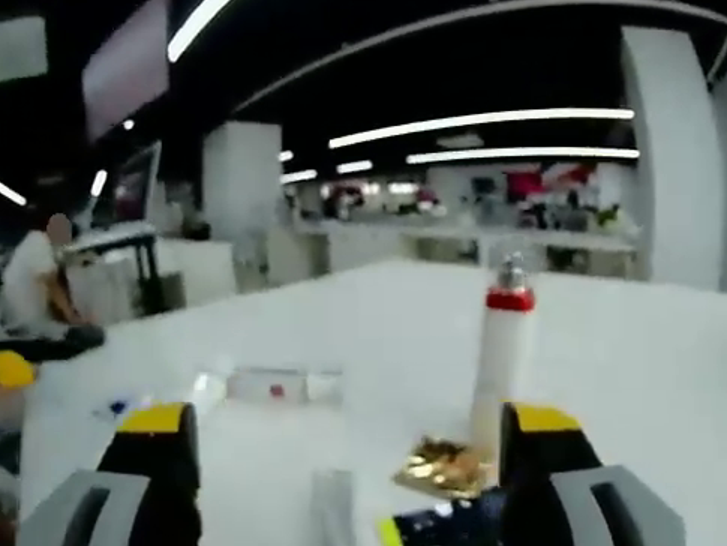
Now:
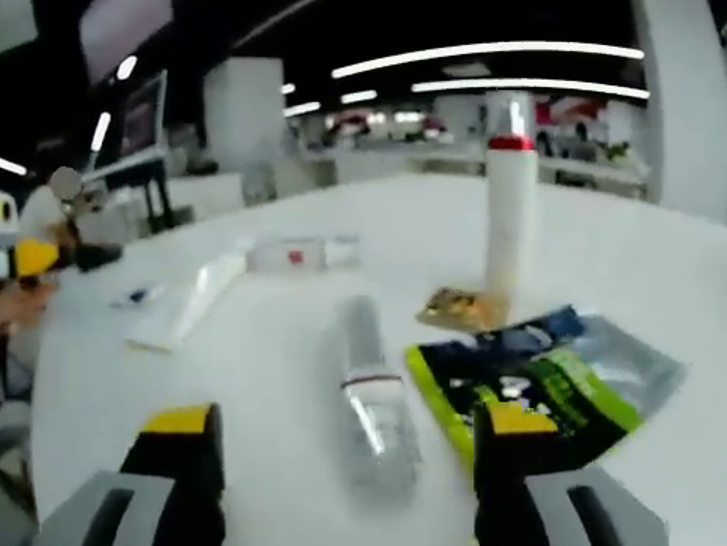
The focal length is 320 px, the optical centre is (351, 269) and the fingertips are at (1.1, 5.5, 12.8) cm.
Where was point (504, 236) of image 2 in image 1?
[492, 389]
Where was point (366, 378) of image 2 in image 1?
out of view
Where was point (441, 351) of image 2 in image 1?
[416, 522]
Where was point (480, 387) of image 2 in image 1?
out of view
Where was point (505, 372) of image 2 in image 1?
out of view
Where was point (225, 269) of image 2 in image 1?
[205, 393]
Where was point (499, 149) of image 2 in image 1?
[492, 305]
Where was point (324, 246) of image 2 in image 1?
[306, 378]
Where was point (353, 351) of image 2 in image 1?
[324, 541]
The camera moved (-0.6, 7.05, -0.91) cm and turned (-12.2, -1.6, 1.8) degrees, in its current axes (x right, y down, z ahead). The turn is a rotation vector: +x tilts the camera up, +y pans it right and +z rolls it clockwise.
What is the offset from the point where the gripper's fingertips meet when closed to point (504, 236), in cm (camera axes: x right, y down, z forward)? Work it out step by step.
In image 1: (492, 389)
Lens distortion: too large to triangulate
Depth by eye ~ 23.1 cm
Right of the camera ~ 12.1 cm
Down from the camera ~ -2.6 cm
Offset = (right, down, depth) - fingertips = (12.1, -2.6, 23.1) - (1.1, 5.5, 12.8) = (11.0, -8.1, 10.3) cm
Between the fingers? no
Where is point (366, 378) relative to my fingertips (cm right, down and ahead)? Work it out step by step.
In image 1: out of view, so can't triangulate
Depth by eye ~ 13.4 cm
Right of the camera ~ 0.7 cm
Down from the camera ~ 4.8 cm
Offset = (right, down, depth) - fingertips = (0.7, 4.8, 13.4) - (1.1, 5.5, 12.8) = (-0.4, -0.7, 0.6) cm
Between the fingers? maybe
